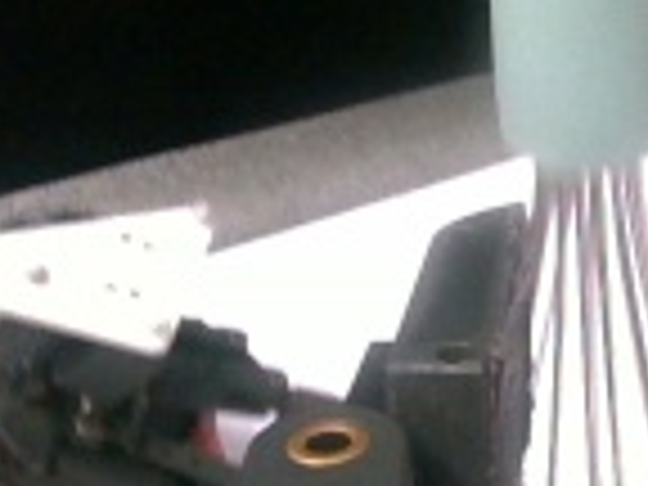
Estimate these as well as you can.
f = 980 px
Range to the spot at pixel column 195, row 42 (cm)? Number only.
132.6
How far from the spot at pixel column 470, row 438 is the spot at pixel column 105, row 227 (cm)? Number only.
26.4
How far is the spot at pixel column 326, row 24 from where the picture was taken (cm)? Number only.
135.9
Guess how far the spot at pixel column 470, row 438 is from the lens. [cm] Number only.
7.1
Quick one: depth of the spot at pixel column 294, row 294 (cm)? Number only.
49.9
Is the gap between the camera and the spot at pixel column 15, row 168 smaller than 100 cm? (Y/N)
N.
